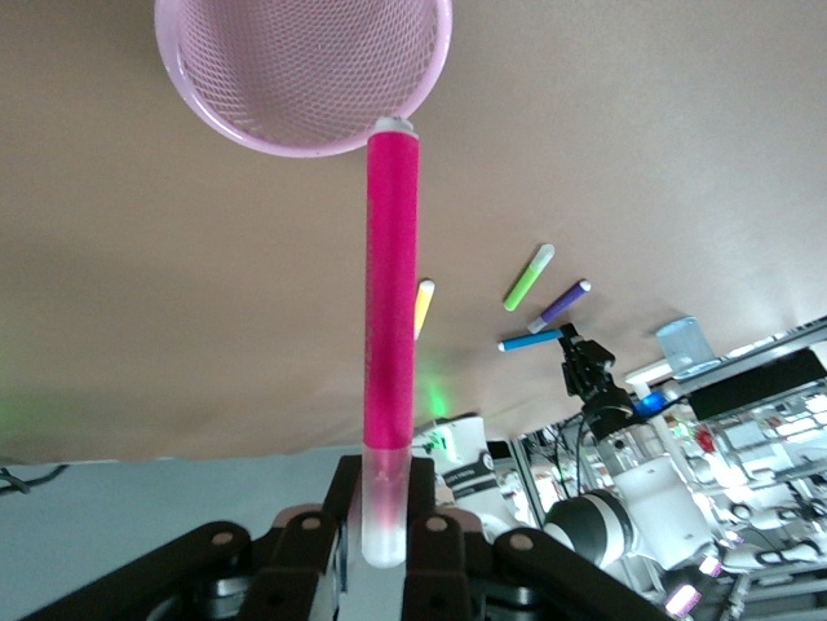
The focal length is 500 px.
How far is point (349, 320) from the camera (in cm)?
55.6
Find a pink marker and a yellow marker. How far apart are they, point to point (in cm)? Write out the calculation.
Pink marker: at (394, 142), depth ≈ 12.6 cm
Yellow marker: at (427, 287), depth ≈ 52.6 cm
Gap across the image ≈ 2.1 cm
Depth gap = 52.6 − 12.6 = 40.0 cm
Distance = √(gap across the image² + depth gap²) = √(2.1² + 40.0²) = 40.1 cm
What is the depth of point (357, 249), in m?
0.43
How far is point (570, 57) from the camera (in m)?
0.31
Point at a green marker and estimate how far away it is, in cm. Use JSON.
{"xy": [544, 255], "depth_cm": 53.2}
